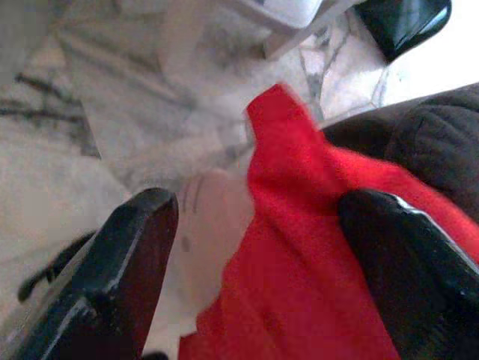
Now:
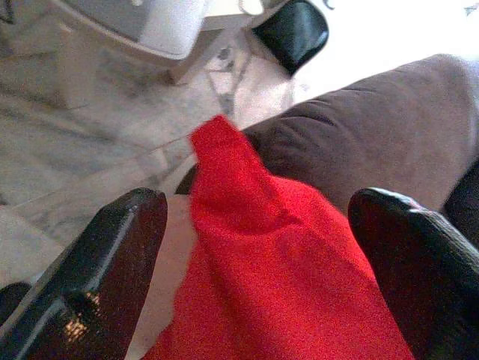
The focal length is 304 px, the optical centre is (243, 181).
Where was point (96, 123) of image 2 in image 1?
[186, 89]
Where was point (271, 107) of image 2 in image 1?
[361, 94]
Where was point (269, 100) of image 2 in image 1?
[360, 87]
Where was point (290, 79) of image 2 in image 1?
[387, 66]
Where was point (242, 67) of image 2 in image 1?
[336, 47]
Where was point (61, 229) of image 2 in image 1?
[142, 189]
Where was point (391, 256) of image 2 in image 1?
on the gripper
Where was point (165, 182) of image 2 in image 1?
[241, 157]
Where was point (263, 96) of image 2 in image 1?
[353, 81]
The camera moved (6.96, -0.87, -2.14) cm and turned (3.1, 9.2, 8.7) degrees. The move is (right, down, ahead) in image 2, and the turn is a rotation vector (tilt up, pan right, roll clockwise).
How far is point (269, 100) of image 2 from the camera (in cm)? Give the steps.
Match in image 1: (360, 87)
Lens distortion: small
Corrected for the turn = (360, 87) rotated by (-3.1, -9.2, -8.7) degrees = (292, 96)
Shift in x = 292 − 269 = 23 px
Pixels from centre = 292 − 243 = 49 px
Depth = (focal length × move right − pixels from centre × move ahead) / shift = (304 × 6.96 − 49 × (-2.14)) / 23 = (2115.84 − (-104.86)) / 23 = 2220.7 / 23 = 96.6 cm
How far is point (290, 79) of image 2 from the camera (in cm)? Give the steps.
Match in image 1: (387, 66)
Lens distortion: small
Corrected for the turn = (387, 66) rotated by (-3.1, -9.2, -8.7) degrees = (313, 75)
Shift in x = 313 − 290 = 23 px
Pixels from centre = 313 − 243 = 70 px
Depth = (focal length × move right − pixels from centre × move ahead) / shift = (304 × 6.96 − 70 × (-2.14)) / 23 = (2115.84 − (-149.8)) / 23 = 2265.64 / 23 = 98.5 cm
